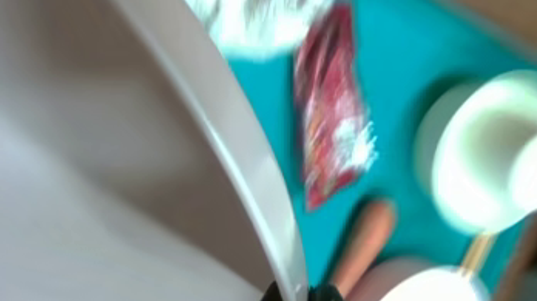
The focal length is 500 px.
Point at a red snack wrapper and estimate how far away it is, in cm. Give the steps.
Position in the image: (338, 141)
Edge pixels: (323, 17), (341, 186)
Size in the image = √((341 - 323)² + (186 - 17)²) = 170 px
True size ≈ 12.0 cm
Depth = focal length × true size / size in the image = 500 × 12.0 / 170 = 35.3 cm
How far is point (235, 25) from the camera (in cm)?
29.2
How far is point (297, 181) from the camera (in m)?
0.356
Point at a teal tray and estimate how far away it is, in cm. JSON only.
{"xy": [431, 47], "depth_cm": 37.5}
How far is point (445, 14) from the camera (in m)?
0.370
